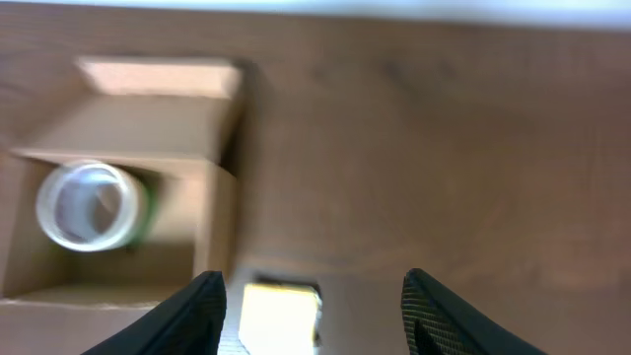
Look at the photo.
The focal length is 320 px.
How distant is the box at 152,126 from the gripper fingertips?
32.2 centimetres.
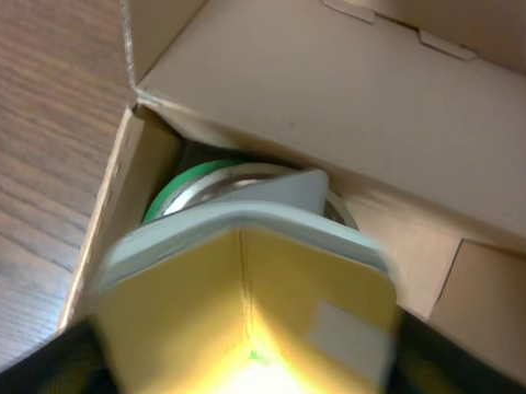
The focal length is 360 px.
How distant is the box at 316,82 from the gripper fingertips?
10.4 centimetres.
